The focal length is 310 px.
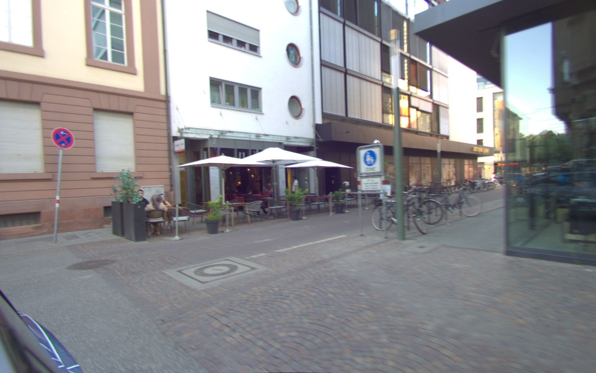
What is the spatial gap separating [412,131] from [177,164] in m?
21.1

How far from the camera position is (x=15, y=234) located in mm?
9243

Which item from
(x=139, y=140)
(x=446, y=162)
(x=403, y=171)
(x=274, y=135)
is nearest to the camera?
(x=403, y=171)

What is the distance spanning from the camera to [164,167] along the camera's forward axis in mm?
12327

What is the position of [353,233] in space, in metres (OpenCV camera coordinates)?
(1.63, 1.26, 8.37)

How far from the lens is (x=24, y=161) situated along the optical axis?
9.60 metres

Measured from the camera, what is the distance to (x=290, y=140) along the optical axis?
56.0 ft

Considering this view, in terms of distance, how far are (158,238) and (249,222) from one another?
3033mm

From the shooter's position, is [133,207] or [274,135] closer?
[133,207]

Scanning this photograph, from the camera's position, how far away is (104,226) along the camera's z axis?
10.9 meters

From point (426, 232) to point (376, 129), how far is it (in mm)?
17004

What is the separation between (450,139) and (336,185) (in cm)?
1901

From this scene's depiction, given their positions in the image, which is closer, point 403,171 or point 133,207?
point 403,171

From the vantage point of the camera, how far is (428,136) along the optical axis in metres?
29.6

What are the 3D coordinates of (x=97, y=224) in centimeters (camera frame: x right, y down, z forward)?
(-679, 131, 1070)

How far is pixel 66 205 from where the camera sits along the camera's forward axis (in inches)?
398

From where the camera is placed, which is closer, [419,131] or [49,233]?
[49,233]

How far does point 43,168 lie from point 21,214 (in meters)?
1.50

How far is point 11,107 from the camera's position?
941cm

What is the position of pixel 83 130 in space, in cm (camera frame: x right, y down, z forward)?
(-710, -182, 1048)

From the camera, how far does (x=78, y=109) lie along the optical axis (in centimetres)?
1037

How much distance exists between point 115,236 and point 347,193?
36.6ft

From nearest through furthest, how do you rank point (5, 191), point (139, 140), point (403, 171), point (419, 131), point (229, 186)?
point (403, 171) < point (5, 191) < point (139, 140) < point (229, 186) < point (419, 131)
